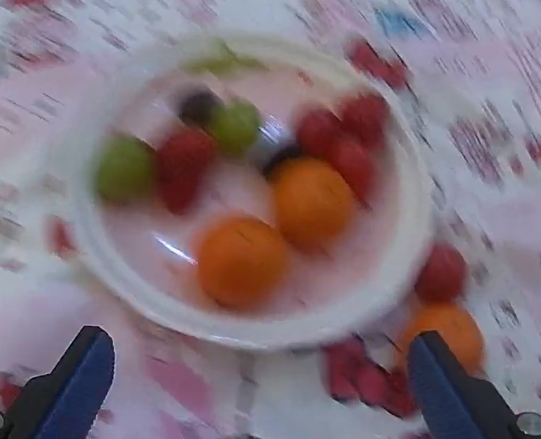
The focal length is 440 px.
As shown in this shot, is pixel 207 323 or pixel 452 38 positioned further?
pixel 452 38

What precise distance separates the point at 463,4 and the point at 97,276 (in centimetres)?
39.3

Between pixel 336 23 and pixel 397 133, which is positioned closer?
pixel 397 133

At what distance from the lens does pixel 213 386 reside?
18.4cm

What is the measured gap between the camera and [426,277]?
0.695ft

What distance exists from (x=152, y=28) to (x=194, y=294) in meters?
0.185

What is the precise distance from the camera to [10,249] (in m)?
0.190

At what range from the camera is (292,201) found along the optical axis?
20.7 centimetres

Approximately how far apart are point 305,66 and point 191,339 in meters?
0.186

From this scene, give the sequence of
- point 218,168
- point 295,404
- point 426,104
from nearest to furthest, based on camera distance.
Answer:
1. point 295,404
2. point 218,168
3. point 426,104

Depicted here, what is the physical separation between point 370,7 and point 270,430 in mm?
316

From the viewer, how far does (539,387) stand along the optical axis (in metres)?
0.193

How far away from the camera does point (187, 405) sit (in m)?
0.178

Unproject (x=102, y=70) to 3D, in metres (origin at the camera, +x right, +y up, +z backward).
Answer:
(-0.101, 0.090, -0.238)

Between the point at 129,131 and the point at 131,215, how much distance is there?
53 mm

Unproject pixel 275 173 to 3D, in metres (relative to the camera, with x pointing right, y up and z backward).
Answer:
(0.003, 0.024, -0.227)

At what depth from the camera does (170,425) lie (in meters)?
0.171

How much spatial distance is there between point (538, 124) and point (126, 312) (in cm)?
31.9

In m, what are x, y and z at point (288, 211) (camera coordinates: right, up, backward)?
(0.009, 0.004, -0.208)

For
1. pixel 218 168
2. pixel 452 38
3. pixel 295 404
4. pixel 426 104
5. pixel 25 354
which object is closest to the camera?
pixel 25 354

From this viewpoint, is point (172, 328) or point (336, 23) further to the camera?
point (336, 23)

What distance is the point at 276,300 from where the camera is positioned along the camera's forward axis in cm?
20.6

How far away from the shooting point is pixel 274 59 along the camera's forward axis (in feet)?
0.892
